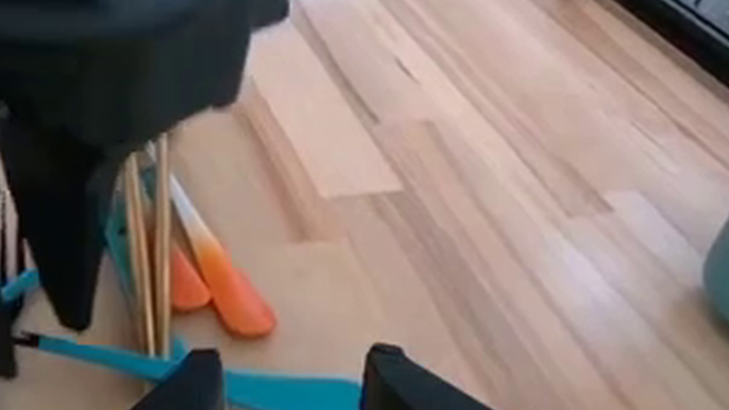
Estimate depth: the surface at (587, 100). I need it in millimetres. 472 mm.
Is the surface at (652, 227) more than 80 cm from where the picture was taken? No.
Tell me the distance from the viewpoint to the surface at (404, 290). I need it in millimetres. 318 mm.
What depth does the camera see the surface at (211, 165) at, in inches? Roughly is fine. 14 in.
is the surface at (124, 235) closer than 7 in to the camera No.
